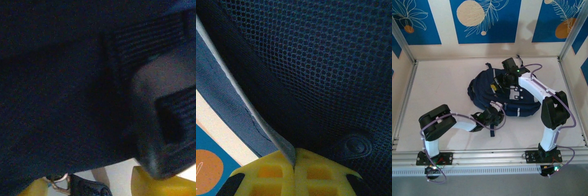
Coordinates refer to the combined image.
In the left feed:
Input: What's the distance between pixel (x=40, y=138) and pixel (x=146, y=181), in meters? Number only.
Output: 0.043
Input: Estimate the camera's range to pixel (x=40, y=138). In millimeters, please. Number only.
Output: 53
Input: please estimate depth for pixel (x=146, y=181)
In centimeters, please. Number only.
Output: 7.6
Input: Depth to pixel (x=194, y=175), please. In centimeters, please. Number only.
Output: 12.2
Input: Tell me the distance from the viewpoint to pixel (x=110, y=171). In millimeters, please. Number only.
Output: 114
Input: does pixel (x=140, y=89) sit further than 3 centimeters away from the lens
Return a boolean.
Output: True
